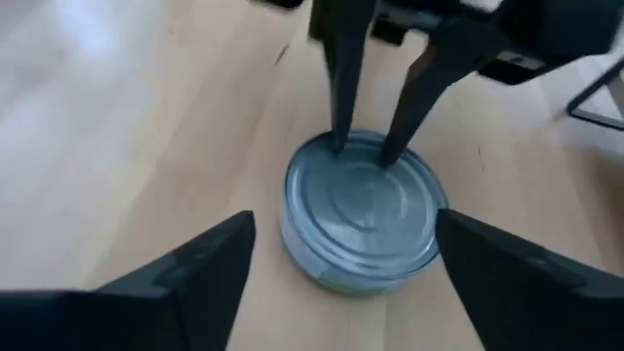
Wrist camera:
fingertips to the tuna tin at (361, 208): 2.3 inches.
